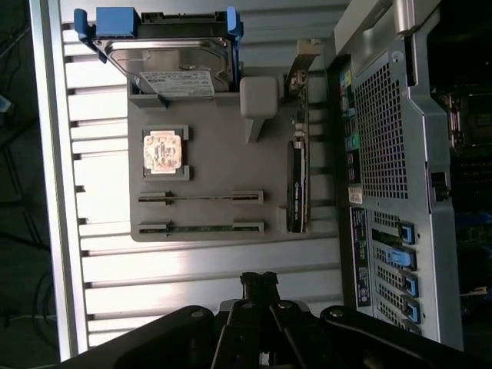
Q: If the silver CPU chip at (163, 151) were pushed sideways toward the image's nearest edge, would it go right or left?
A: left
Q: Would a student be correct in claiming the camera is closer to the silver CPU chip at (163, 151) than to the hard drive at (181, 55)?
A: no
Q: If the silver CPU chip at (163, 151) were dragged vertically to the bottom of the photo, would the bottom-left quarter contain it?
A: yes
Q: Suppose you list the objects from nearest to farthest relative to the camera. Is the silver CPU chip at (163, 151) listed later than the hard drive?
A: yes
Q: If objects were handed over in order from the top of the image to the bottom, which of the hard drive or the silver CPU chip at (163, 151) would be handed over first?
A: the hard drive
